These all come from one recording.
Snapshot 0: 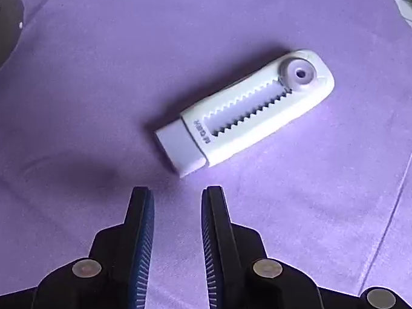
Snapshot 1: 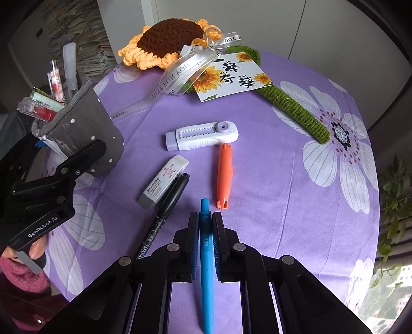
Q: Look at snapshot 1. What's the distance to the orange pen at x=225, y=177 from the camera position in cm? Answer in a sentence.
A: It's about 15.0 cm away.
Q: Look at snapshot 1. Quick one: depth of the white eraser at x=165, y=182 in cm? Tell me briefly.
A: Somewhere near 14.8 cm.
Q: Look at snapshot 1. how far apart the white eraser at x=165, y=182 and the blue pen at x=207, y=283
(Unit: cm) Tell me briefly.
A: Estimated: 9.9 cm.
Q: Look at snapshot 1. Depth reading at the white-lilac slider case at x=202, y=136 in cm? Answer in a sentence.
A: It's 16.3 cm away.
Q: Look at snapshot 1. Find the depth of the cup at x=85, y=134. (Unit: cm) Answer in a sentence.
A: It's about 10.5 cm away.
